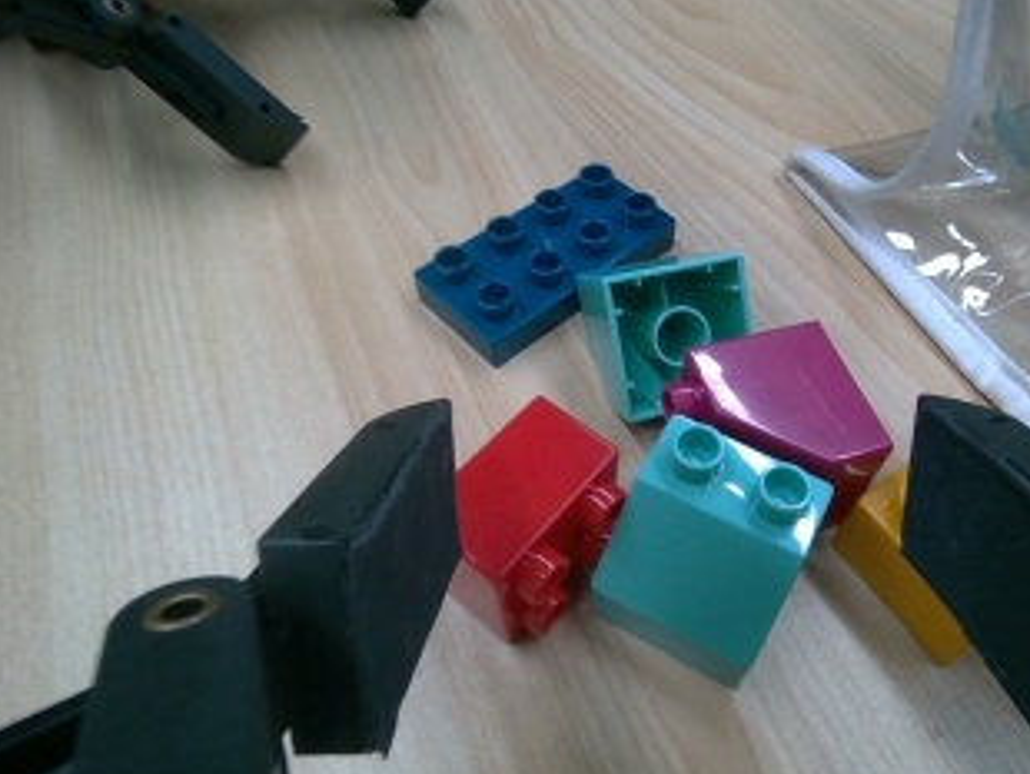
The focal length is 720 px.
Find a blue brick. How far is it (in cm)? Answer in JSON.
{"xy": [493, 284], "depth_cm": 17.1}
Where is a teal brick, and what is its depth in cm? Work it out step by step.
Location: (725, 509)
Opposite edges: (657, 646), (754, 453)
Apparent size = sqrt((754 - 657)^2 + (646 - 453)^2) = 216 px
Physical size ≈ 3.9 cm
Distance from the camera = focal length * physical size / apparent size = 720 * 3.9 / 216 = 13.0 cm
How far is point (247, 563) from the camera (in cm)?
14.2
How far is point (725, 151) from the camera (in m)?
0.23
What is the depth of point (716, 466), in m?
0.12
